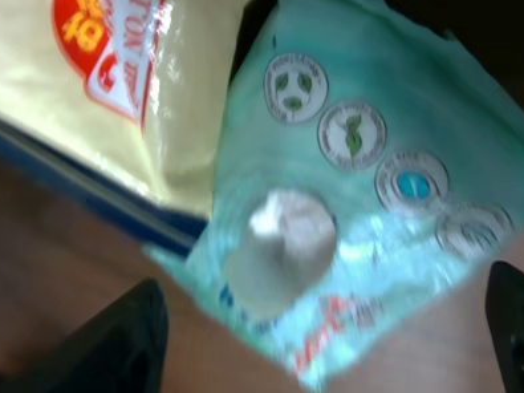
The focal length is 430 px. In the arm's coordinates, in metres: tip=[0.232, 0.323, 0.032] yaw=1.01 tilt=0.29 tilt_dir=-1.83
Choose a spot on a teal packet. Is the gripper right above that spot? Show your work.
Teal packet: pixel (392, 169)
Going straight down, the gripper lands at: (353, 206)
Offset right in the picture ≈ 0.013 m
Offset up in the picture ≈ 0.030 m
Picture right, in the arm's axes = (cos(yaw), sin(yaw)) = (cos(1.01), sin(1.01)) = (0.532, 0.847)
Picture up, in the arm's axes = (-sin(yaw), cos(yaw)) = (-0.847, 0.532)
Move = offset right × picture right + offset up × picture up = 0.013 × (0.532, 0.847) + 0.030 × (-0.847, 0.532) = (-0.018, 0.027) m
Target = tip + move = (0.232, 0.323) + (-0.018, 0.027) = (0.214, 0.350) m
Length of the move = √((-0.018)² + 0.027²) = 0.032 m
Lined up (within 0.02 m)? 0.032 ≥ 0.02, so no
